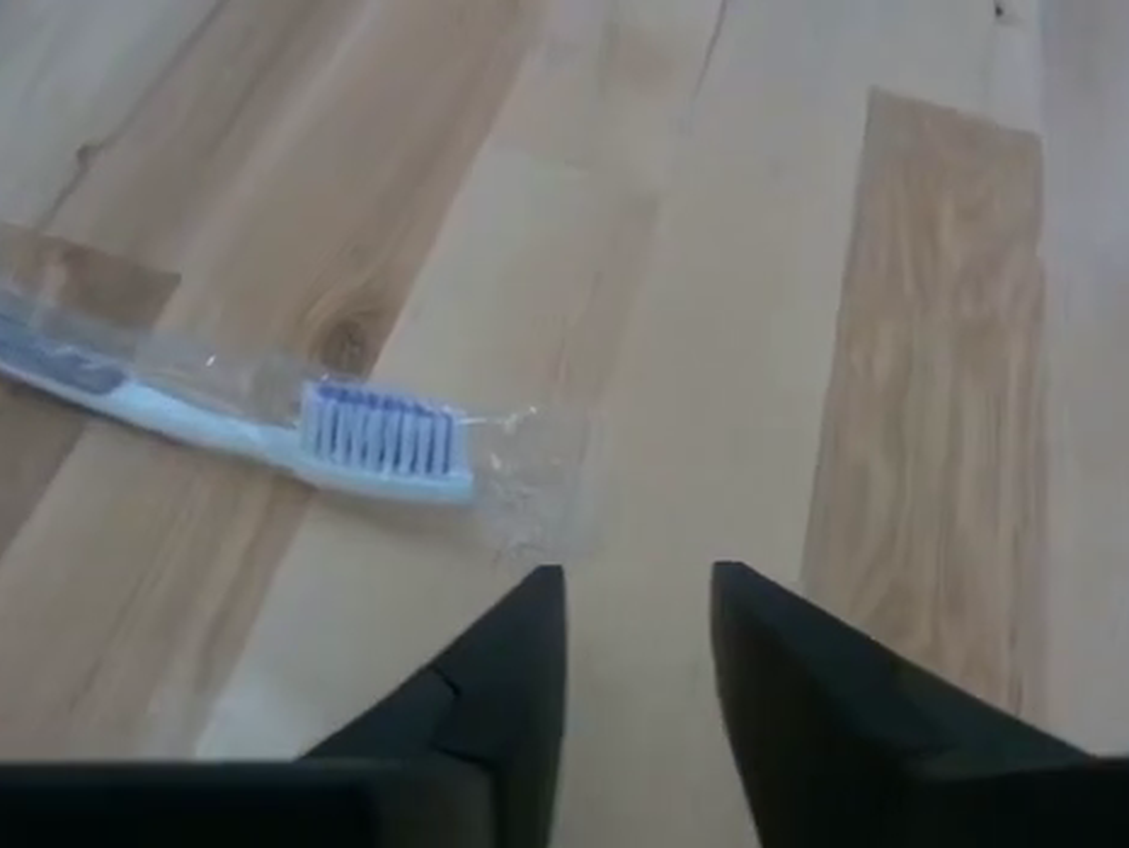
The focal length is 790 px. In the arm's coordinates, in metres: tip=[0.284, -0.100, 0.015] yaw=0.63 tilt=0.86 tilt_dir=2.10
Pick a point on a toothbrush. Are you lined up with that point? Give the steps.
Toothbrush: at (379, 444)
Going straight down, the gripper lands at: (615, 633)
Error right in the picture ≈ -0.042 m
Error up in the picture ≈ 0.028 m
Picture right, in the arm's axes = (cos(yaw), sin(yaw)) = (cos(0.63), sin(0.63)) = (0.808, 0.589)
Picture up, in the arm's axes = (-sin(yaw), cos(yaw)) = (-0.589, 0.808)
Move = error right * picture right + error up * picture up = -0.042 * (0.808, 0.589) + 0.028 * (-0.589, 0.808) = (-0.050, -0.002) m
New position = tip + move = (0.284, -0.100) + (-0.050, -0.002) = (0.234, -0.102) m
Distance to move = sqrt((-0.050)^2 + (-0.002)^2) = 0.050 m
Lined up (within 0.02 m)? 0.050 >= 0.02, so no
